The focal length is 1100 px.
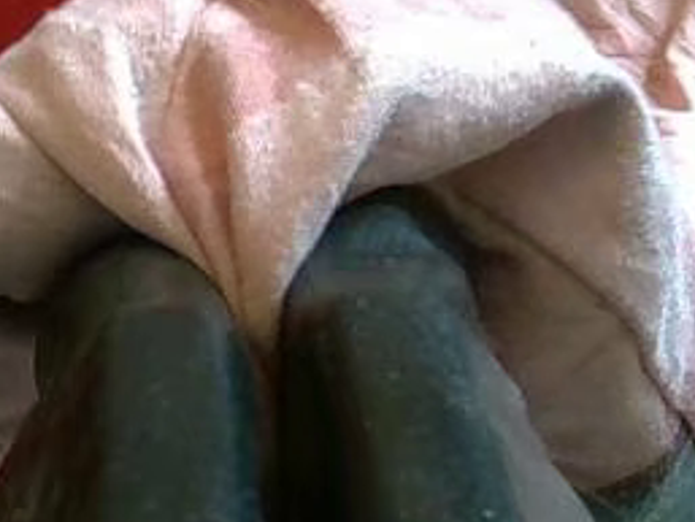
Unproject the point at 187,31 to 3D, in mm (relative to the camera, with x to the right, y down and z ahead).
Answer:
(-13, -19, 91)

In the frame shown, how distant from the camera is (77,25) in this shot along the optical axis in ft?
0.299

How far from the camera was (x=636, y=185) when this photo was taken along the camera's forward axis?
101 mm

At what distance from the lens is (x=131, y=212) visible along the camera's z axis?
8.0cm

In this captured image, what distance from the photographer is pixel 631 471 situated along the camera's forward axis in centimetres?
11.1

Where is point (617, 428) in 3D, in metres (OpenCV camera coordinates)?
(0.026, 0.017, 0.108)

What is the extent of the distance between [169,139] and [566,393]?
0.155 feet

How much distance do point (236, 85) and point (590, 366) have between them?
44 millimetres

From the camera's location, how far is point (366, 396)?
6.7 cm

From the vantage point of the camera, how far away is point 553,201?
10.0cm

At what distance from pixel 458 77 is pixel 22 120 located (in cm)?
3.5

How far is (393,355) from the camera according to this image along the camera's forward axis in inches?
2.76

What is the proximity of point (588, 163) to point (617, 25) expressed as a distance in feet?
1.818

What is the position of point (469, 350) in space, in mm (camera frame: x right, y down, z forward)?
(8, 6, 74)

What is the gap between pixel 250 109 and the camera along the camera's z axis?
82mm

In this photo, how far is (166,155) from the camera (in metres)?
0.082
